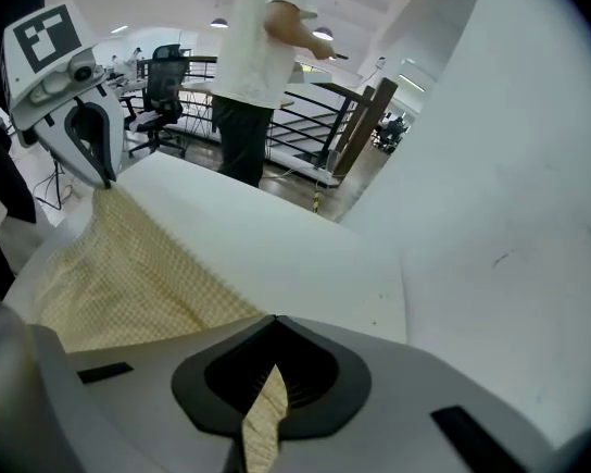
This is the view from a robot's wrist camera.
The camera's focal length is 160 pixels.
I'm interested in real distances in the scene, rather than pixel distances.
Prompt: Measure the straight-line distance from point (420, 248) to point (347, 172). No need to be exact.
Response: 73 inches

Prompt: Are the camera and point (401, 196) more than 31 inches apart?
Response: No

Prompt: how far away is point (306, 188) from the camera in this shot
No need to be exact.
Response: 71 inches

Prompt: I want to know how far point (347, 172) is from the camera. No need to be exact.
Response: 75 inches

Prompt: Point (420, 248) closer than point (138, 153)?
Response: Yes

Prompt: Relative to the camera, is point (195, 113) farther off than point (346, 251)?
Response: Yes

